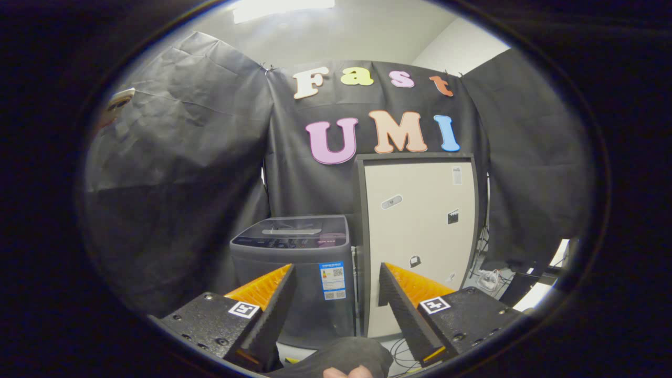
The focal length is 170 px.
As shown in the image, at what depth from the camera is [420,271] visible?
420 mm

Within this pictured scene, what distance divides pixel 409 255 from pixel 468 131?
105.5 cm

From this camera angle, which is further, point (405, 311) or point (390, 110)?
point (390, 110)

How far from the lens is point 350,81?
89.7cm

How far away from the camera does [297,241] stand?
1.498 ft

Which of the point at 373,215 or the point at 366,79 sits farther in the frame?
the point at 366,79

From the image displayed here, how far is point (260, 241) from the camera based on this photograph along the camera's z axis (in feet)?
1.481

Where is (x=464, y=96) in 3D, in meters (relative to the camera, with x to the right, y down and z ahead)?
(0.976, -0.892, 0.850)

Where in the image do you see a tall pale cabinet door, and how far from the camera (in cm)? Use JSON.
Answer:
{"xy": [420, 236], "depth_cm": 40.7}

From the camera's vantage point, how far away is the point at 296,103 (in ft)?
2.986

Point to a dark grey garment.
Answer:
[341, 357]

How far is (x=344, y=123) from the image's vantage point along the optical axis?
89.6 cm

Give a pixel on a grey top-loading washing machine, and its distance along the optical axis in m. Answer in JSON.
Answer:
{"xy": [301, 272], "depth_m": 0.406}

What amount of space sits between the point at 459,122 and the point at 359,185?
3.381 feet

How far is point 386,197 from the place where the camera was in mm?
398

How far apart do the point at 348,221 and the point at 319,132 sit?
601 millimetres

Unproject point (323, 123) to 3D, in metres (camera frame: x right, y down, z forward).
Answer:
(-0.094, -0.477, 0.910)

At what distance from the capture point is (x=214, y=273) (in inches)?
19.89

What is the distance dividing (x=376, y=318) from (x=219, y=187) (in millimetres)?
817
